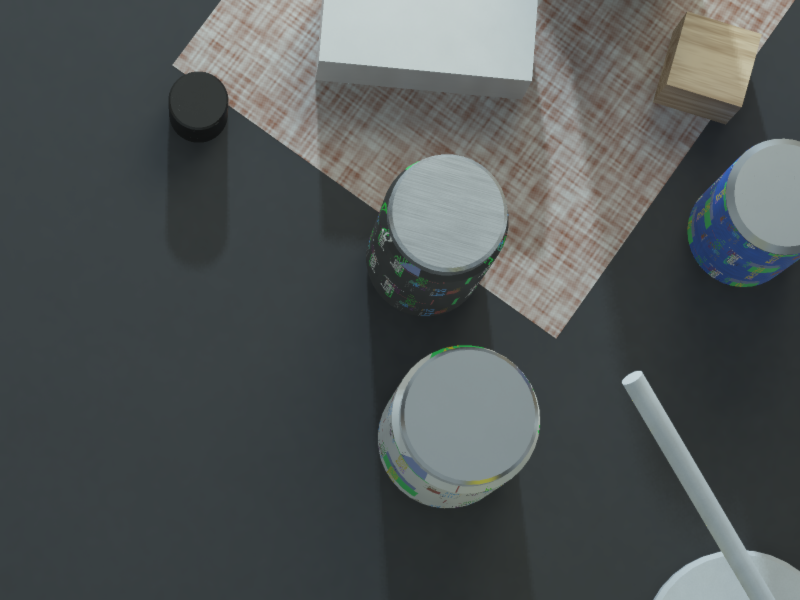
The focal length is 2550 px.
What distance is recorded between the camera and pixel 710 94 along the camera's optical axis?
4.926ft

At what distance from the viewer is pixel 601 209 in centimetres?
153.3

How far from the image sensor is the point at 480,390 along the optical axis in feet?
4.50

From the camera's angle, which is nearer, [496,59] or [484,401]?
[484,401]

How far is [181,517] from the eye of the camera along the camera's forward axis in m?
1.49

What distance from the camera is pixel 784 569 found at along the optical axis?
1495 mm

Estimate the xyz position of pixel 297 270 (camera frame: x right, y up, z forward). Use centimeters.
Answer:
(-6.1, 1.8, 151.4)

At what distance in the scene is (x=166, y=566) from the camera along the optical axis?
1.48 meters

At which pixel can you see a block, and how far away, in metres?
(707, 68), 1.504 metres

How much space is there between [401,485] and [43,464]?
0.686 feet

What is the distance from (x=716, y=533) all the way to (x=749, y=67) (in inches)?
12.29

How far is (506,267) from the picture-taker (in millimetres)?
1524

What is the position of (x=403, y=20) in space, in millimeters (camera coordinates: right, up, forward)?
(2, 164, 1493)

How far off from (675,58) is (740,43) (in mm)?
40

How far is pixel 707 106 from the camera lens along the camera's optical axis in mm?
1521

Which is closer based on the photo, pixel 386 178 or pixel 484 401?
pixel 484 401

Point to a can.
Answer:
(750, 217)

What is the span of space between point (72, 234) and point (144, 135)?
7.3cm
